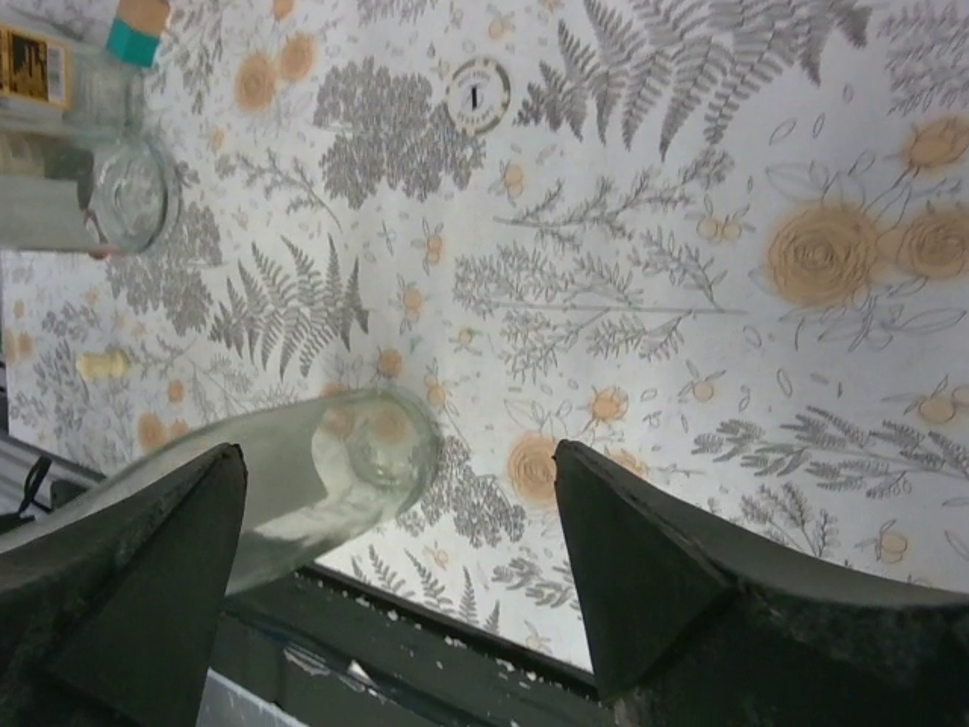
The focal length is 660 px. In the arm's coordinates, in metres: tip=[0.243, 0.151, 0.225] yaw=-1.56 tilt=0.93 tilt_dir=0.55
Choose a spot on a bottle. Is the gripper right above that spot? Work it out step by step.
Bottle: at (20, 182)
Going straight down, the gripper lands at: (650, 365)
Offset right in the image ≈ -0.373 m
Offset up in the image ≈ 0.112 m
Image right, in the arm's axes = (cos(yaw), sin(yaw)) = (cos(-1.56), sin(-1.56)) = (0.011, -1.000)
Image up, in the arm's axes = (-sin(yaw), cos(yaw)) = (1.000, 0.011)
Move = offset right × image right + offset up × image up = -0.373 × (0.011, -1.000) + 0.112 × (1.000, 0.011) = (0.108, 0.374) m
Goal = tip + move = (0.243, 0.151) + (0.108, 0.374) = (0.351, 0.525) m
Distance to move = √(0.108² + 0.374²) = 0.389 m
Lined up (within 0.02 m)? 0.389 ≥ 0.02, so no
